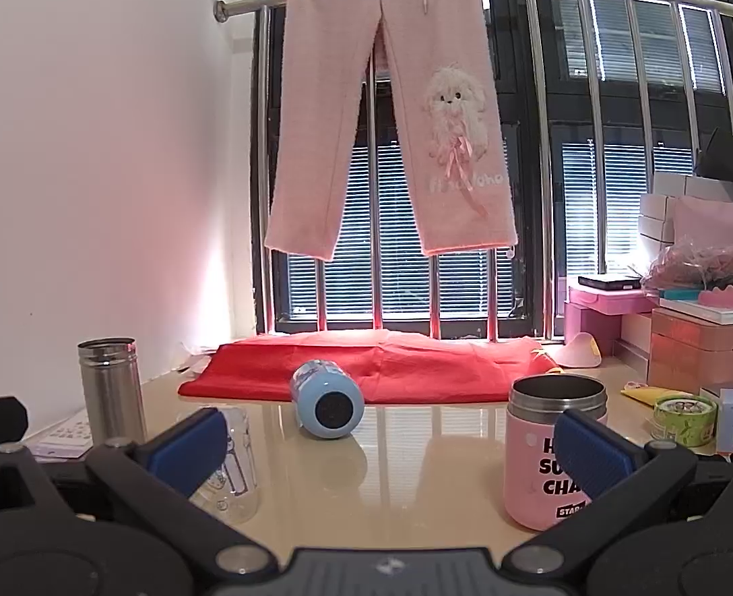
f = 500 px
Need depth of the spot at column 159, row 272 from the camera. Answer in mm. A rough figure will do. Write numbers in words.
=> nine hundred fifty-seven millimetres
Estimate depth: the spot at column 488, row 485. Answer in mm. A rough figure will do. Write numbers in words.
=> four hundred fifty-four millimetres
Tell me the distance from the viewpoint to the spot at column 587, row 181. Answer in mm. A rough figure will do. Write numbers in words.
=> one thousand one hundred twenty-seven millimetres
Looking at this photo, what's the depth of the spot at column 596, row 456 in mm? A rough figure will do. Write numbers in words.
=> one hundred three millimetres
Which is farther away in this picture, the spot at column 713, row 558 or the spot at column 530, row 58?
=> the spot at column 530, row 58
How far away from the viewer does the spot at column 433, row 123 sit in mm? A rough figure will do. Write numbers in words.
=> one thousand six millimetres
